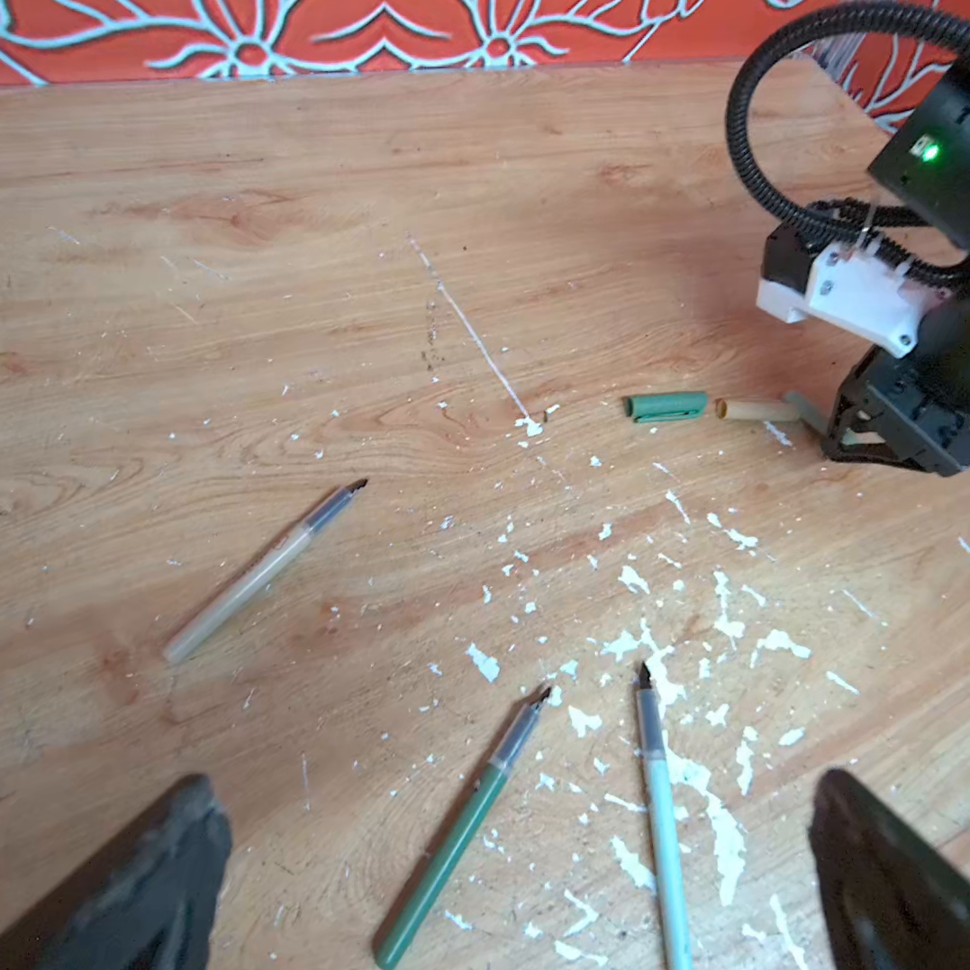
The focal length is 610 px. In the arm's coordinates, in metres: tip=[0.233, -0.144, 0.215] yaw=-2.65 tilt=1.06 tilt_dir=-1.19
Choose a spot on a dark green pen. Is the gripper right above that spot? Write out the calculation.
Dark green pen: at (498, 768)
Going straight down, the gripper lands at: (414, 856)
Offset right in the picture ≈ 0.035 m
Offset up in the picture ≈ 0.031 m
Picture right, in the arm's axes = (cos(yaw), sin(yaw)) = (cos(-2.65), sin(-2.65)) = (-0.882, -0.472)
Picture up, in the arm's axes = (-sin(yaw), cos(yaw)) = (0.472, -0.882)
Move = offset right * picture right + offset up * picture up = 0.035 * (-0.882, -0.472) + 0.031 * (0.472, -0.882) = (-0.016, -0.044) m
Goal = tip + move = (0.233, -0.144) + (-0.016, -0.044) = (0.217, -0.188) m
Length of the move = sqrt((-0.016)^2 + (-0.044)^2) = 0.047 m
Lined up (within 0.02 m)? 0.047 >= 0.02, so no
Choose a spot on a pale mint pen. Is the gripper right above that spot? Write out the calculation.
Pale mint pen: at (666, 855)
Going straight down, the gripper lands at: (414, 856)
Offset right in the picture ≈ 0.113 m
Offset up in the picture ≈ 0.001 m
Picture right, in the arm's axes = (cos(yaw), sin(yaw)) = (cos(-2.65), sin(-2.65)) = (-0.882, -0.472)
Picture up, in the arm's axes = (-sin(yaw), cos(yaw)) = (0.472, -0.882)
Move = offset right * picture right + offset up * picture up = 0.113 * (-0.882, -0.472) + 0.001 * (0.472, -0.882) = (-0.099, -0.054) m
Goal = tip + move = (0.233, -0.144) + (-0.099, -0.054) = (0.134, -0.198) m
Length of the move = sqrt((-0.099)^2 + (-0.054)^2) = 0.113 m
Lined up (within 0.02 m)? 0.113 >= 0.02, so no
